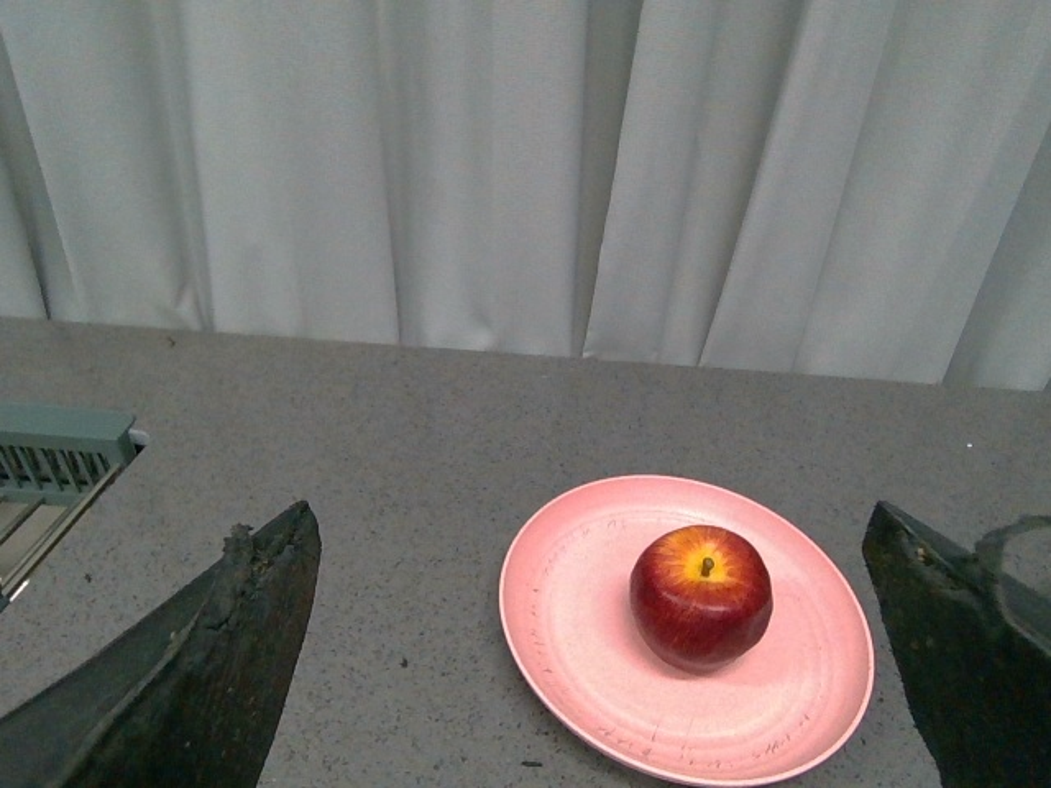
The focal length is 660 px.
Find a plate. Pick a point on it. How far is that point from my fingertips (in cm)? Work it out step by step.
Where the fingertips would meet: pixel (590, 522), depth ≈ 10.2 cm
Plate: pixel (752, 723), depth ≈ 36.4 cm
Forward = object depth − fingertip depth = 36.4 − 10.2 = 26.2 cm
Right of the fingertips ≈ 11.8 cm
Down from the fingertips ≈ 16.0 cm
Straight-line distance = √(forward² + right² + down²) = √(26.2² + 11.8² + 16.0²) = 32.9 cm
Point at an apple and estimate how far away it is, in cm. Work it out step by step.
Pixel: (702, 600)
Opposite edges: (637, 628), (765, 564)
Apparent size = √((765 − 637)² + (628 − 564)²) = 143 px
Physical size ≈ 8.1 cm
Depth = focal length × physical size ÷ apparent size = 660 × 8.1 ÷ 143 = 37.4 cm
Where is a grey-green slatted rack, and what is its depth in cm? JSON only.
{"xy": [59, 452], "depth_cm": 57.5}
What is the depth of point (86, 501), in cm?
51.6
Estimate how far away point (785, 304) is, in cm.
66.0
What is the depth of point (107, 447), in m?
0.57
